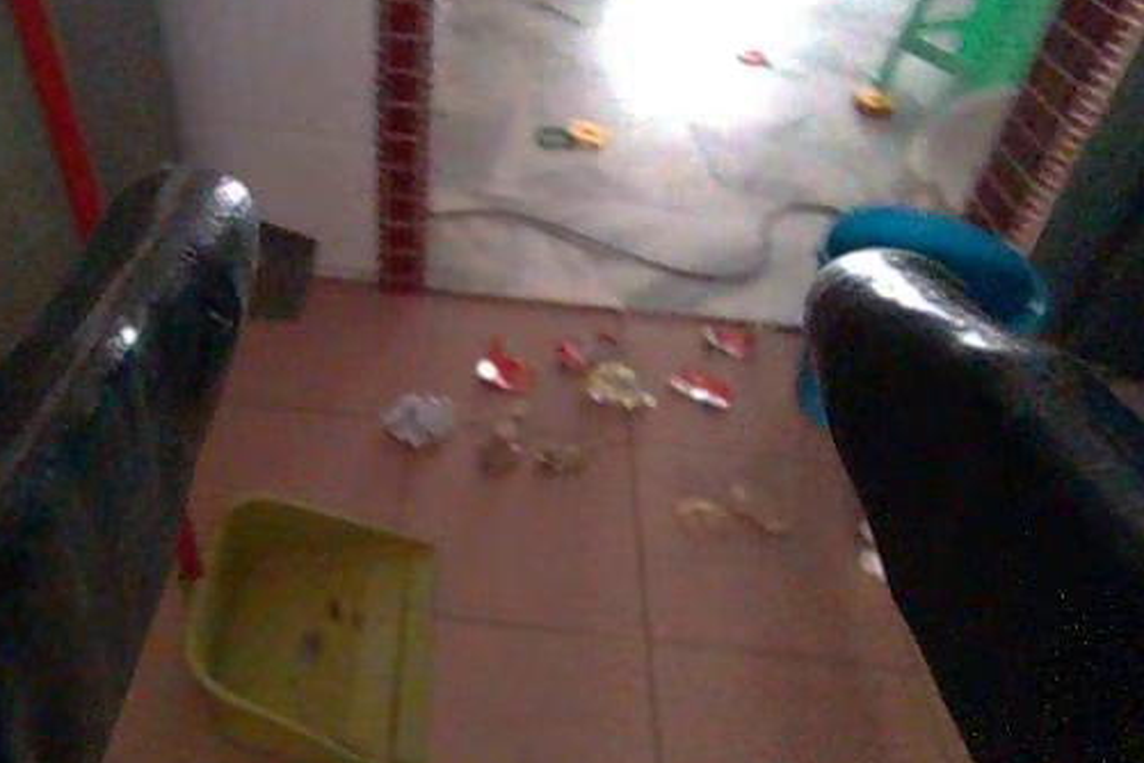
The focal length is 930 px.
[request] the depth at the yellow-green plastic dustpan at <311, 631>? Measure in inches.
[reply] 36.6 inches
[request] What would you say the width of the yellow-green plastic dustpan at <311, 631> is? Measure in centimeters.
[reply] 24.8 centimeters
